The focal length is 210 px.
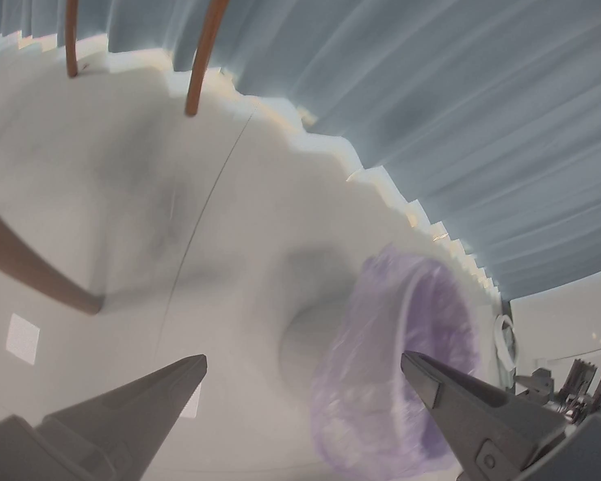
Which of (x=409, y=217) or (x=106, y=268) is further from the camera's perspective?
(x=409, y=217)

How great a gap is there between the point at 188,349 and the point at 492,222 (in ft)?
3.538

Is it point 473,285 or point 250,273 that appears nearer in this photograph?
point 250,273

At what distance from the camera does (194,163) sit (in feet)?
1.226

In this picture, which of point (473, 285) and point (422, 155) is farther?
point (473, 285)

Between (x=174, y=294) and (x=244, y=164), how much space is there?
304 millimetres

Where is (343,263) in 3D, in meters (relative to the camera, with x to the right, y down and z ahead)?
(0.106, 0.056, 0.504)

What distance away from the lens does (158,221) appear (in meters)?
0.298

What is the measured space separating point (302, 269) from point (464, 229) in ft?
2.626

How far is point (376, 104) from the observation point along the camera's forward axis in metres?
0.496

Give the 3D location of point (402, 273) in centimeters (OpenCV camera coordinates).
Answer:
(10.2, 3.2, 19.6)

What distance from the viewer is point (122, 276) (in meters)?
0.240

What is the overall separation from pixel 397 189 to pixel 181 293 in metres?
0.711

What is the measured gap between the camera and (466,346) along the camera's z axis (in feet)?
0.731

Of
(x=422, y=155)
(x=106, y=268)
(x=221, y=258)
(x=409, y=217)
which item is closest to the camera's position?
(x=106, y=268)

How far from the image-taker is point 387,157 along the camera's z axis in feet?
1.893

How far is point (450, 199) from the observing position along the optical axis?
2.144ft

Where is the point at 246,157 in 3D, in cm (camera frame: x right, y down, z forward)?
(-12.1, -18.9, 45.3)

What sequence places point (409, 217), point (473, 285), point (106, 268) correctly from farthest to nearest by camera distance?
1. point (473, 285)
2. point (409, 217)
3. point (106, 268)

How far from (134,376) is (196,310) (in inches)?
5.14

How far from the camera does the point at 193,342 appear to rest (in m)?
0.264

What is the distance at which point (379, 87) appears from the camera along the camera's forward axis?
453 mm

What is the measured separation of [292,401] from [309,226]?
0.359m
